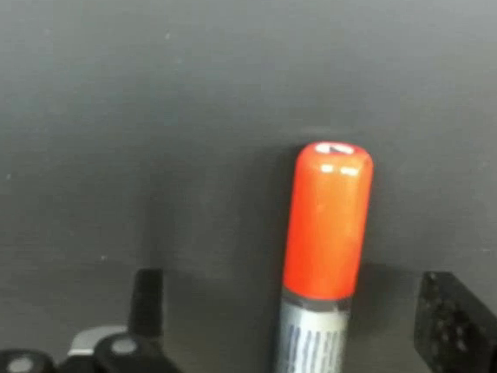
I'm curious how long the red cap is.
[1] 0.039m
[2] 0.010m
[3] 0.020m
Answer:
1
